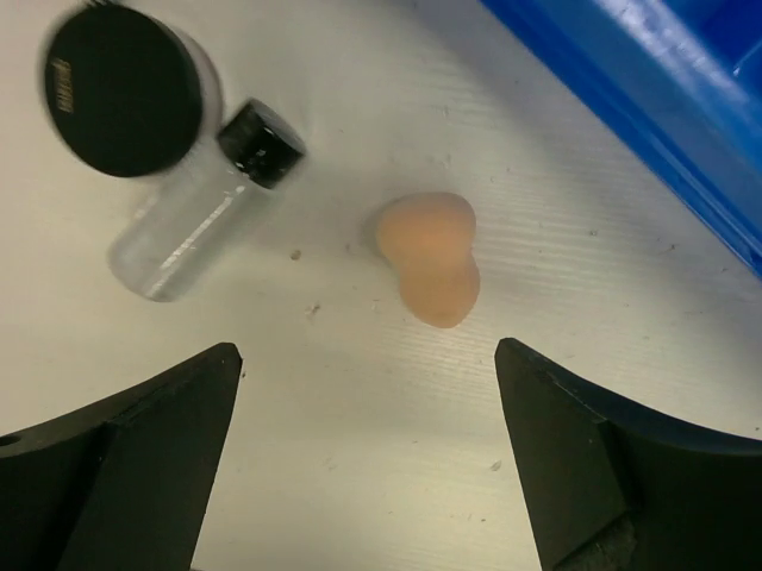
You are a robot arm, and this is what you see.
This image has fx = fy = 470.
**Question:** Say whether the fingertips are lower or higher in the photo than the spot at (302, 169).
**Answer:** lower

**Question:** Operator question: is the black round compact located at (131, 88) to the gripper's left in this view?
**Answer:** yes

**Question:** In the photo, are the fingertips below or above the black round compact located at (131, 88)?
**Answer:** below

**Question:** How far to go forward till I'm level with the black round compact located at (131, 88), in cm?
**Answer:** ~9.0 centimeters

